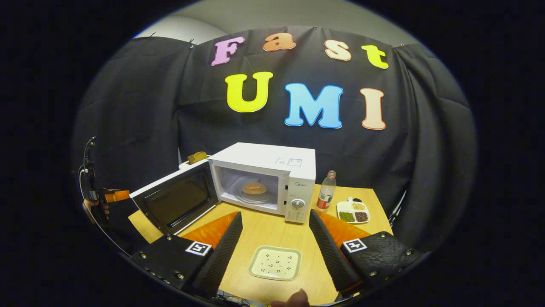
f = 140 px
**Question:** depth from camera for the white microwave oven at (272, 171)
Answer in a sentence.
**Answer:** The distance from the camera to the white microwave oven at (272, 171) is 444 mm.

**Question:** The rounded light-wood table at (272, 232) from the white microwave oven at (272, 171), distance? Reply in plain English.
**Answer:** Straight-line distance, the rounded light-wood table at (272, 232) to the white microwave oven at (272, 171): 261 mm.

**Question:** Which one is more distant from the lens: the spot at (254, 226) or the spot at (245, 119)? Answer in a sentence.
**Answer:** Checking the spot at (254, 226) against the spot at (245, 119), the farther from the camera turns out to be the spot at (245, 119).

**Question:** Which sits closer to the camera, the spot at (255, 163) or the spot at (234, 190), in this frame? Answer in a sentence.
**Answer:** Checking the spot at (255, 163) against the spot at (234, 190), the one with less depth is the spot at (255, 163).

**Question:** I'd like the distance from the camera to the rounded light-wood table at (272, 232). Answer in a sentence.
**Answer:** As far as I can tell, the rounded light-wood table at (272, 232) is 425 mm from the camera.

**Question:** which one is more distant the spot at (299, 227) or the spot at (281, 259)
Answer in a sentence.
**Answer:** In terms of distance to the camera, between the spot at (299, 227) and the spot at (281, 259) the larger belongs to the spot at (299, 227).

